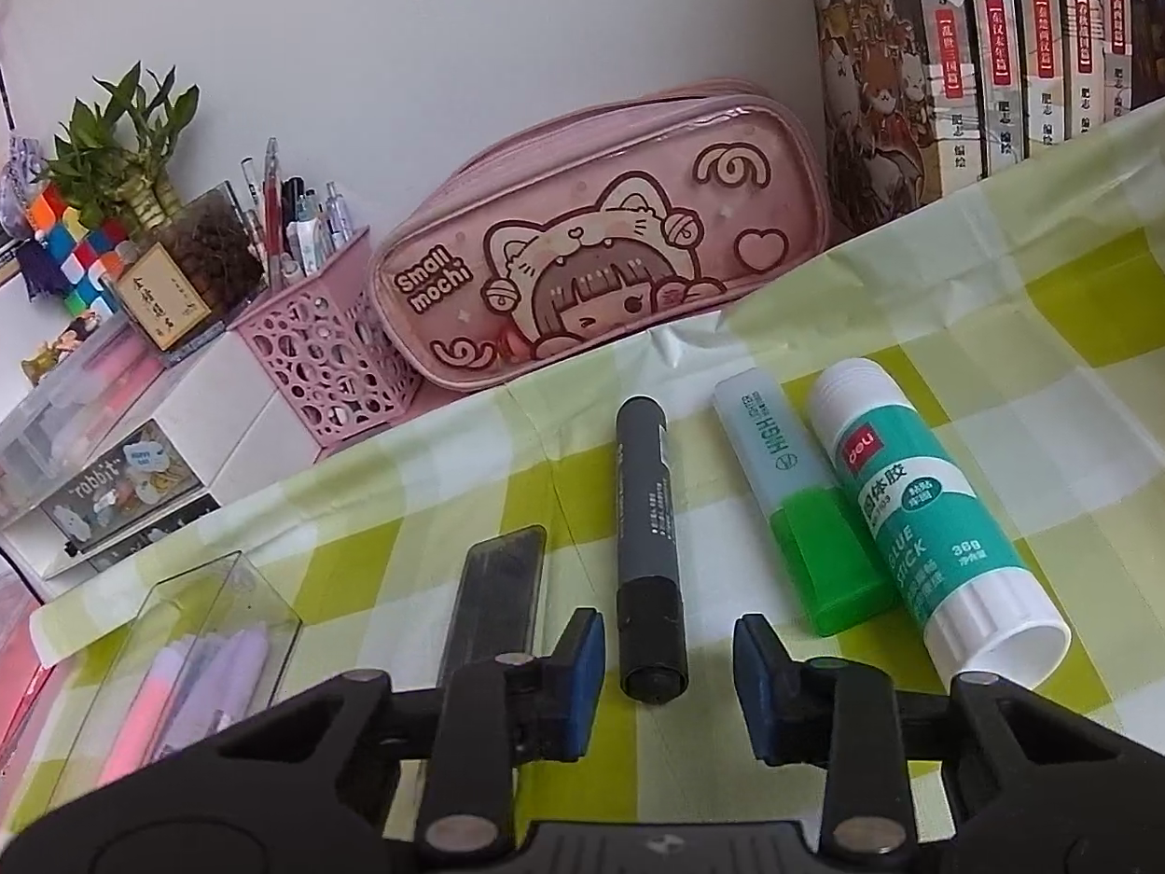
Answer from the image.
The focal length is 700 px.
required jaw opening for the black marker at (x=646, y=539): 18 mm.
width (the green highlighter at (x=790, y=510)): 23 mm.
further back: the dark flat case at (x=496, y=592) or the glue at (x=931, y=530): The dark flat case.
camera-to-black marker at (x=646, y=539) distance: 201 mm.
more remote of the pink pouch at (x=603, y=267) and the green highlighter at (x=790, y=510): The pink pouch.
